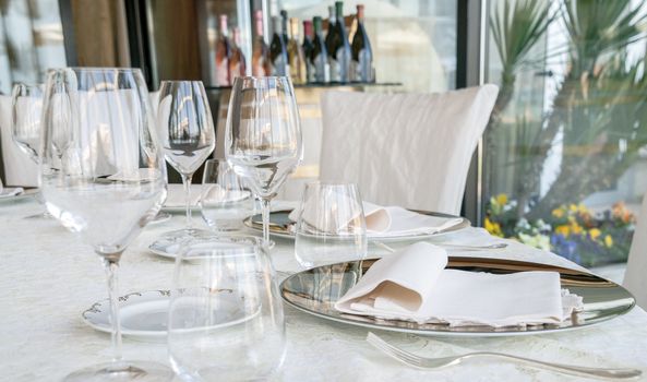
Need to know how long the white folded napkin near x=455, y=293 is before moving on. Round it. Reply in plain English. 22 cm or so.
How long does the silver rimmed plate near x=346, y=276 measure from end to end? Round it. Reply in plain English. Roughly 35 cm at its longest.
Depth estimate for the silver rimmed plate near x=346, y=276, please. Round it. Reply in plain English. The depth is 107 cm.
